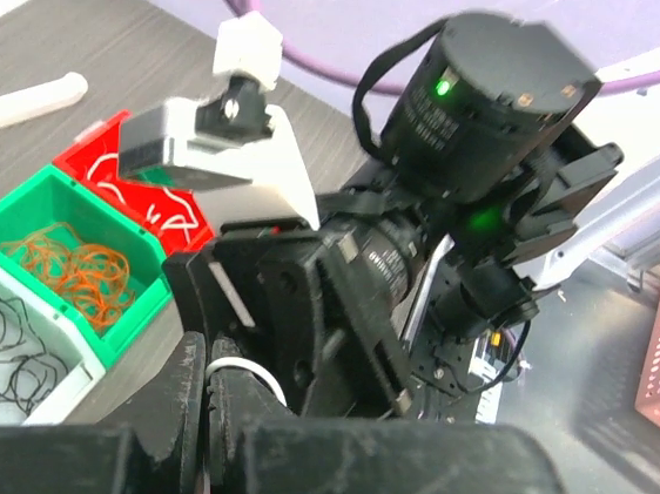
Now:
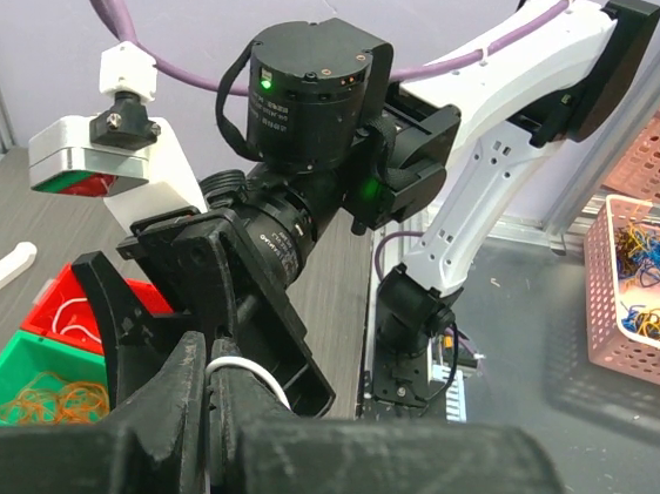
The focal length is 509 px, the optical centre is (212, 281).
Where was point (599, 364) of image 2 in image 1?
[644, 414]
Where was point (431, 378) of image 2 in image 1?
[471, 371]
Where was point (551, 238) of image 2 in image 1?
[630, 272]
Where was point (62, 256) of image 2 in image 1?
[116, 103]
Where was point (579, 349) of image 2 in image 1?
[626, 391]
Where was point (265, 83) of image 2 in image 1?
moved
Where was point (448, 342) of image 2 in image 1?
[495, 339]
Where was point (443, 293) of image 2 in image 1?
[537, 286]
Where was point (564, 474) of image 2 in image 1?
out of view
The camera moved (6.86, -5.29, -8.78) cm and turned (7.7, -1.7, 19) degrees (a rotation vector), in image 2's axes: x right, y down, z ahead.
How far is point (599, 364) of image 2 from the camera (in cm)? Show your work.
In image 1: (644, 414)
Lens distortion: too large to triangulate
Depth by eye: about 67.9 cm
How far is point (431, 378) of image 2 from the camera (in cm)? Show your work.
In image 1: (471, 371)
Lens distortion: small
Corrected for the turn = (471, 371) rotated by (-7.7, 1.7, -19) degrees = (523, 348)
Disparity in x = 523 - 431 = 92 px
Pixels from centre = 523 - 212 = 311 px
Depth = (focal length * move right - pixels from centre * move ahead) / disparity = (509 * 6.86 - 311 * (-8.78)) / 92 = (3491.74 - (-2730.58)) / 92 = 6222.32 / 92 = 67.6 cm
